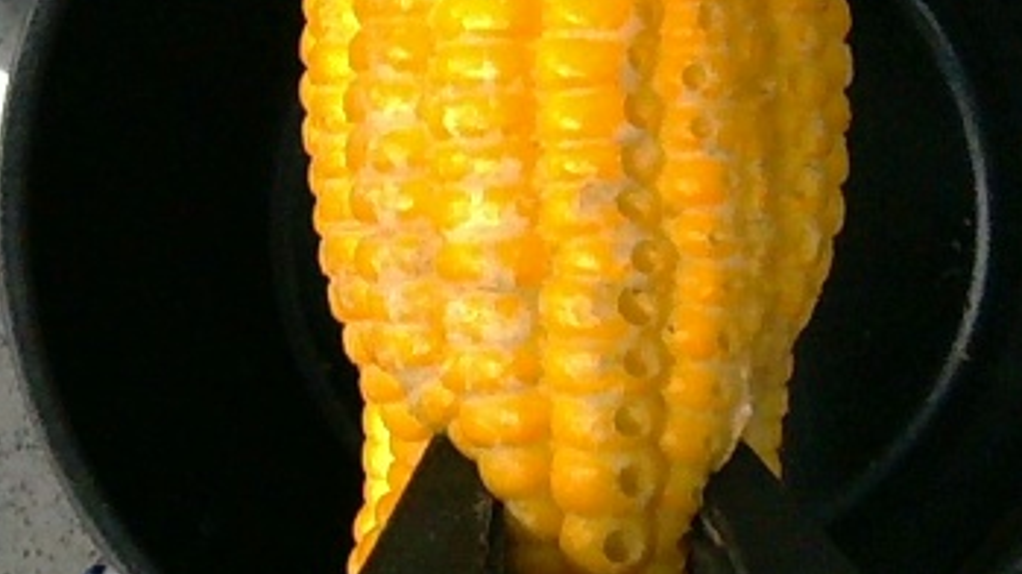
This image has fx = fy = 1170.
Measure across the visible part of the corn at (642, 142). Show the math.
Real span ≈ 4.4 cm
Opposite edges: (306, 142), (841, 142)
Span in pixels = 841 - 306 = 535 px
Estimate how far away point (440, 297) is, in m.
0.086
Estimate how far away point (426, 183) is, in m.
0.088
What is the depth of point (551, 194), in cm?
8.4
